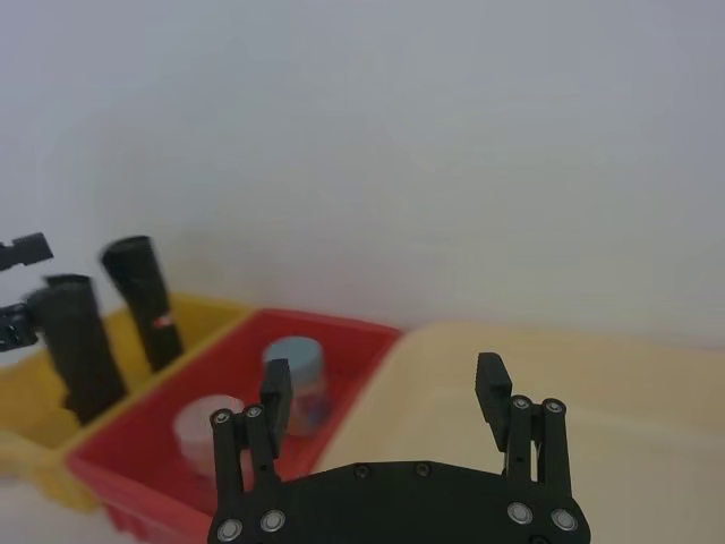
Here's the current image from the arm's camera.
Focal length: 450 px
the depth at the spot at pixel (517, 268)?
[A] 374 millimetres
[B] 233 millimetres
[A] 374 millimetres
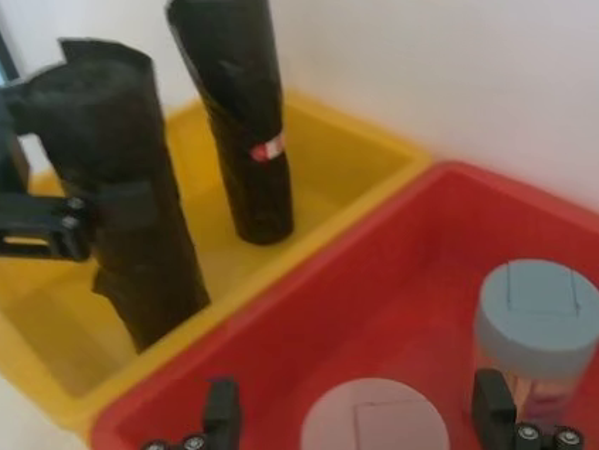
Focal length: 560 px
the depth at the spot at pixel (237, 295)?
[A] 251 millimetres
[B] 513 millimetres
[A] 251 millimetres
